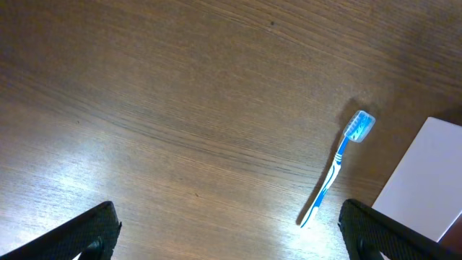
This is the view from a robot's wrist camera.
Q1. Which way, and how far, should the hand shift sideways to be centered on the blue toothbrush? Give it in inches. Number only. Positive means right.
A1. 6.1

